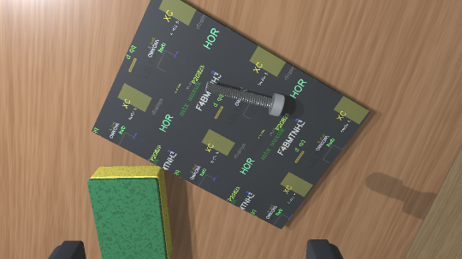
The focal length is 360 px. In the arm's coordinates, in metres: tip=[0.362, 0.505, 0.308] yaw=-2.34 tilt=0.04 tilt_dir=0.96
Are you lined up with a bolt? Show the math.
Bolt: pixel (251, 97)
Where the gripper would land: (220, 99)
Offset right in the image ≈ 0.026 m
Offset up in the image ≈ 0.005 m
Image right, in the arm's axes = (cos(yaw), sin(yaw)) = (cos(-2.34), sin(-2.34)) = (-0.696, -0.718)
Image up, in the arm's axes = (-sin(yaw), cos(yaw)) = (0.718, -0.696)
Move = offset right × image right + offset up × image up = 0.026 × (-0.696, -0.718) + 0.005 × (0.718, -0.696) = (-0.015, -0.022) m
Goal = tip + move = (0.362, 0.505) + (-0.015, -0.022) = (0.347, 0.483) m
Distance to move = √((-0.015)² + (-0.022)²) = 0.027 m
Lined up (within 0.02 m)? 0.027 ≥ 0.02, so no
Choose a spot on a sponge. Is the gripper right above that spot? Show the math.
Sponge: pixel (131, 216)
Where the gripper would land: (220, 99)
Offset right in the image ≈ -0.089 m
Offset up in the image ≈ -0.111 m
Image right, in the arm's axes = (cos(yaw), sin(yaw)) = (cos(-2.34), sin(-2.34)) = (-0.696, -0.718)
Image up, in the arm's axes = (-sin(yaw), cos(yaw)) = (0.718, -0.696)
Move = offset right × image right + offset up × image up = -0.089 × (-0.696, -0.718) + (-0.111) × (0.718, -0.696) = (-0.018, 0.141) m
Goal = tip + move = (0.362, 0.505) + (-0.018, 0.141) = (0.344, 0.646) m
Distance to move = √((-0.018)² + 0.141²) = 0.142 m
Lined up (within 0.02 m)? 0.142 ≥ 0.02, so no
